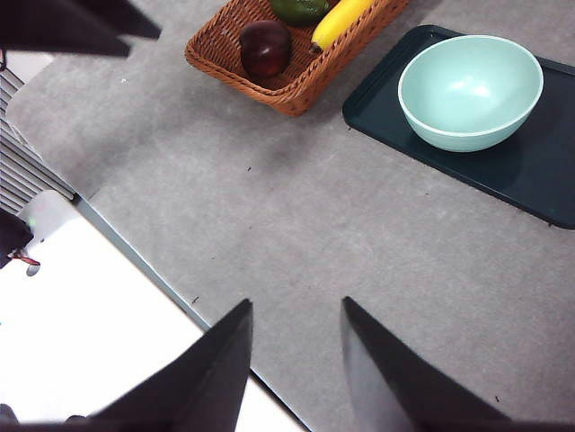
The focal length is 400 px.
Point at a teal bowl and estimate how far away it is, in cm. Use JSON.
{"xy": [470, 89], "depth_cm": 41.4}
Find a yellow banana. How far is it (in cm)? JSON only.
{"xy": [336, 13], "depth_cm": 46.7}
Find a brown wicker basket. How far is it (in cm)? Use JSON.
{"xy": [212, 49], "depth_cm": 52.3}
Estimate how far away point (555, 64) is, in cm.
41.2
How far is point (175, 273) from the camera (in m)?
0.43
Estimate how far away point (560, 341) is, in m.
0.30
